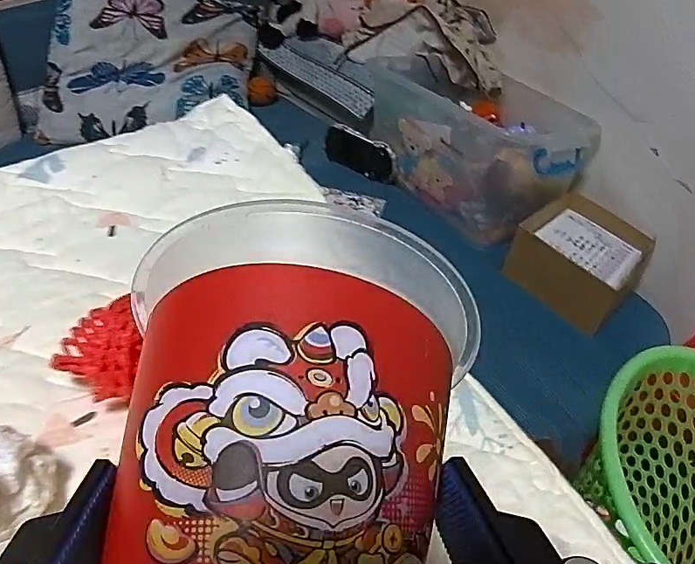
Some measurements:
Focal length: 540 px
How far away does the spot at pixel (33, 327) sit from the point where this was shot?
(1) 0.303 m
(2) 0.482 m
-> 1
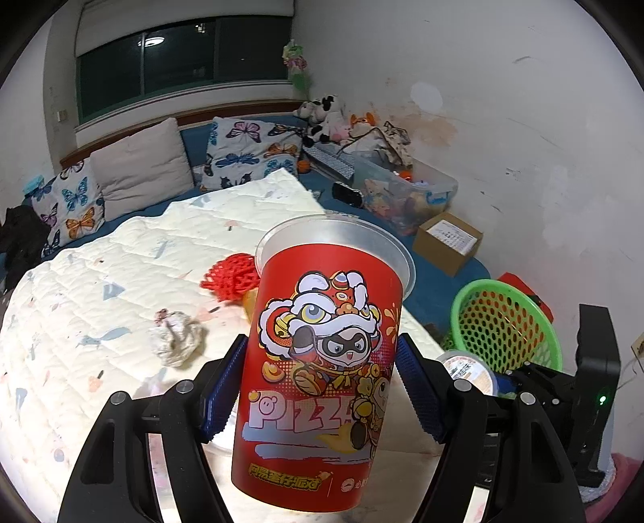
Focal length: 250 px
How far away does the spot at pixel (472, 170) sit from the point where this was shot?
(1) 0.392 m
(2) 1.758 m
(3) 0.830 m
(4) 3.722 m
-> 3
